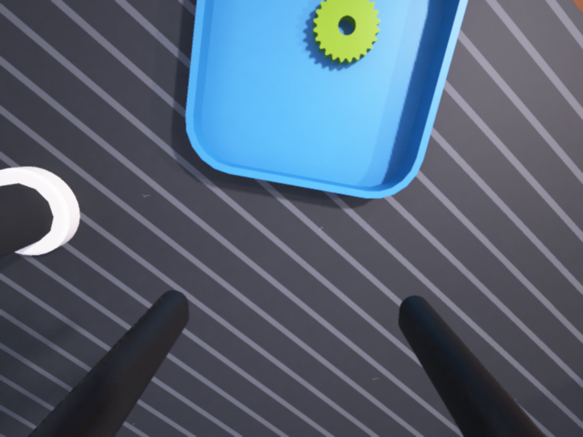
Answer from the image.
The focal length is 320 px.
**Question:** Please tell me whether the tray at pixel (317, 100) or point (565, 402) is farther from the camera. Answer in JSON.
**Answer:** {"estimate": "point (565, 402)"}

**Question:** Let me know the depth of the gear at pixel (341, 42). Answer in cm. No need to be exact. Answer in JSON.
**Answer:** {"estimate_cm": 29}

**Question:** Measure the gear at pixel (341, 42) to point (93, 2), straight line. Answer in cm. No need to be exact. Answer in JSON.
**Answer:** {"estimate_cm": 23}

**Question:** Quick one: depth of point (547, 317) (cm)? No need to be exact. Answer in JSON.
**Answer:** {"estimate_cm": 39}

**Question:** From the viewpoint of this shot, is point (93, 2) under 50cm away? Answer in JSON.
**Answer:** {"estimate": true}

**Question:** Estimate how far from the lens point (393, 50) is. Answer in cm. No need to be exact. Answer in JSON.
**Answer:** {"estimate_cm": 31}

